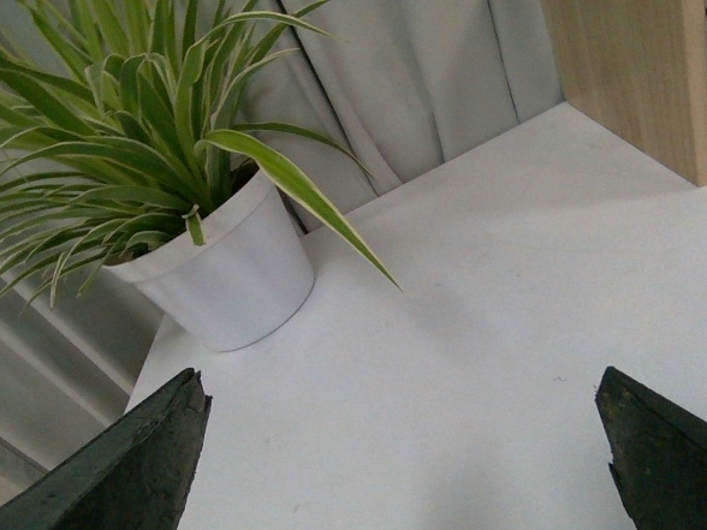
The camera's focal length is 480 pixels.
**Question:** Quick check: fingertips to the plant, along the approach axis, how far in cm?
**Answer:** ~26.1 centimeters.

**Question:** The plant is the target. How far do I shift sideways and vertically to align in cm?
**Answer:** Left by 15.3 centimeters, then up by 0.4 centimeters.

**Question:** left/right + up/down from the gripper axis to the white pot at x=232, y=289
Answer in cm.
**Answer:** Left by 11.1 centimeters, then down by 13.9 centimeters.

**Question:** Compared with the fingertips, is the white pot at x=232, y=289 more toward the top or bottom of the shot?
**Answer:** Top.

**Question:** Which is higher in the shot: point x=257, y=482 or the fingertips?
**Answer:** The fingertips.

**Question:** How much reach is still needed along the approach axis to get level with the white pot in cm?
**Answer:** ~28.8 centimeters.

